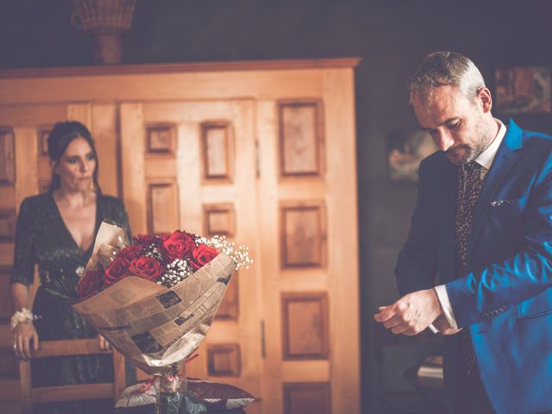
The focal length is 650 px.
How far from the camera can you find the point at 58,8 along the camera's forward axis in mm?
3820

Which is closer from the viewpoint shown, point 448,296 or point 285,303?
point 448,296

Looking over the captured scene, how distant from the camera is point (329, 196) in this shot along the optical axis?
3350mm

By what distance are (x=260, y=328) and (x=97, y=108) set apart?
1.41 m

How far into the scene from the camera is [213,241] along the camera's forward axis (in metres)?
1.83

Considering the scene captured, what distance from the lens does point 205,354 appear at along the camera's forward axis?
3.38 metres

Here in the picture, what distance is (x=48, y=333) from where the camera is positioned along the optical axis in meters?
2.92

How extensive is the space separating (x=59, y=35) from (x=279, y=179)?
1633 millimetres

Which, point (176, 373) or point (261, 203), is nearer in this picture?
point (176, 373)

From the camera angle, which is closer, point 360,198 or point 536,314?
point 536,314

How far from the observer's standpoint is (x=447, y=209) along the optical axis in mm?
1987

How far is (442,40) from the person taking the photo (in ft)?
12.5

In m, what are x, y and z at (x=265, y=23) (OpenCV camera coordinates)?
(-0.06, -1.08, 3.81)

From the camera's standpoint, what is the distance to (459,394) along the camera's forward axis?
6.42 feet

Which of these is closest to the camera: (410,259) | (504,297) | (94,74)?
(504,297)

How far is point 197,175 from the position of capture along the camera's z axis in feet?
11.0

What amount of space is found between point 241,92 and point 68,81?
89 cm

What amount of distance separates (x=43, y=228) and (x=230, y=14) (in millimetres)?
1703

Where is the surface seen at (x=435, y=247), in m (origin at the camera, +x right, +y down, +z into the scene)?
(0.52, 0.13, 2.11)

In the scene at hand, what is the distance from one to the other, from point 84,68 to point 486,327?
2394 mm

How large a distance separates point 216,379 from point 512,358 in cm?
192

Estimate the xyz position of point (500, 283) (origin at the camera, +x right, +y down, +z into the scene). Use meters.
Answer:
(0.58, 0.20, 1.69)

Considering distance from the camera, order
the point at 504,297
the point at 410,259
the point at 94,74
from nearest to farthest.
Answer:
the point at 504,297 < the point at 410,259 < the point at 94,74
